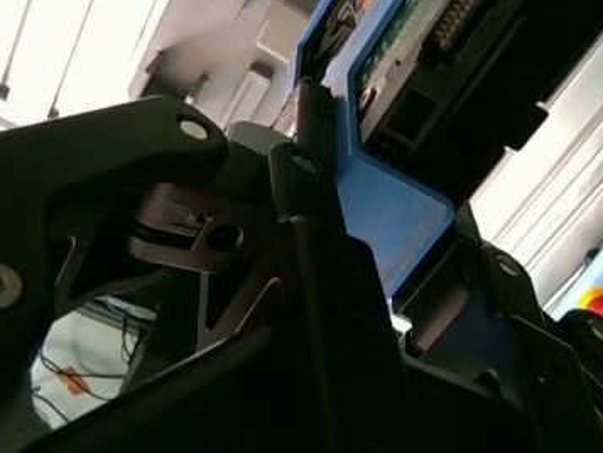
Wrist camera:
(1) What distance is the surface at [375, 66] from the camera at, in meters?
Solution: 0.145 m.
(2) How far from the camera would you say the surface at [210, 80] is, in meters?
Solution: 0.482 m or so.
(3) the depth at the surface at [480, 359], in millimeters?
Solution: Somewhere near 108 mm.
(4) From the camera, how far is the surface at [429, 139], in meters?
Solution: It's 0.129 m away.
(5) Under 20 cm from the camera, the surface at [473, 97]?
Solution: Yes
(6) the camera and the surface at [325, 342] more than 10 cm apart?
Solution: No
